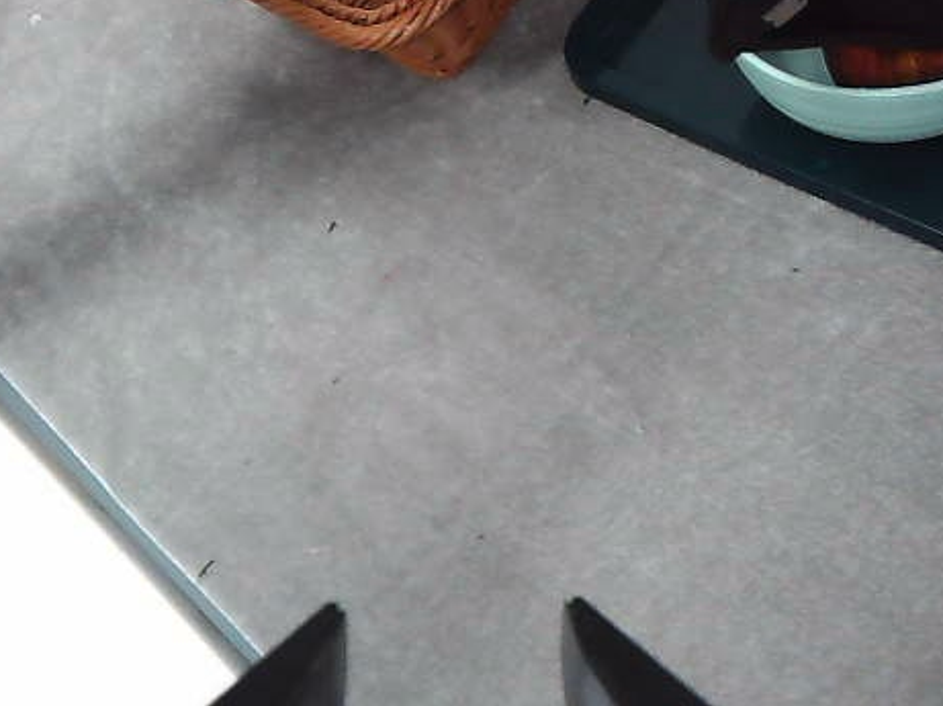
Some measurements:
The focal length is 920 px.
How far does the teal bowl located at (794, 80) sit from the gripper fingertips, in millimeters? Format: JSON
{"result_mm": 225}

